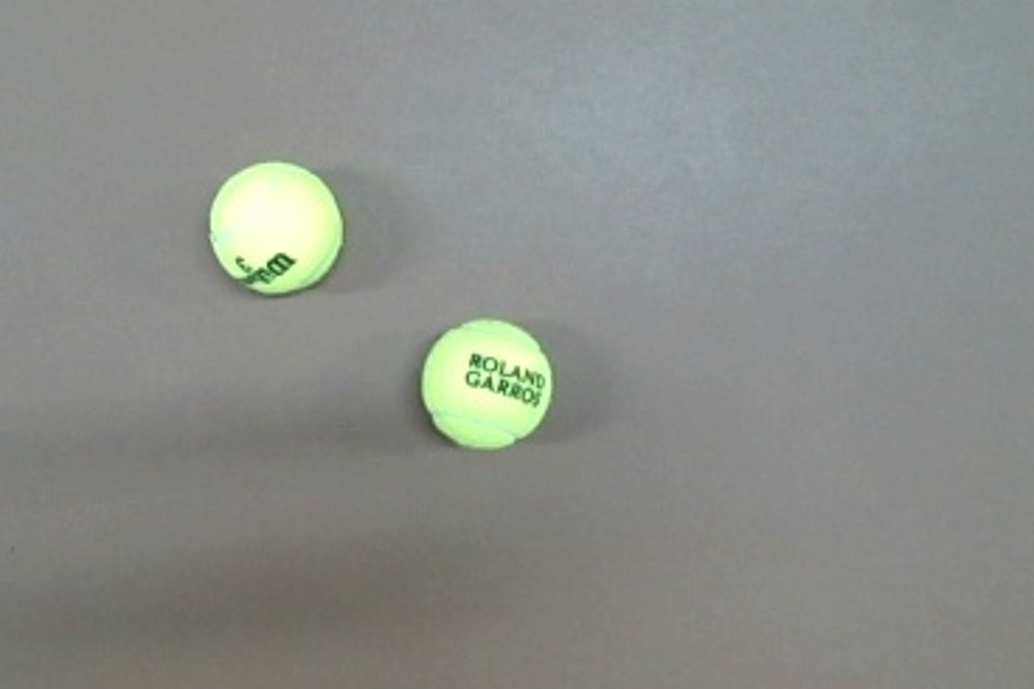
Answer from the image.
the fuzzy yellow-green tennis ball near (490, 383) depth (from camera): 551 mm
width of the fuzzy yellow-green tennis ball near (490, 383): 66 mm
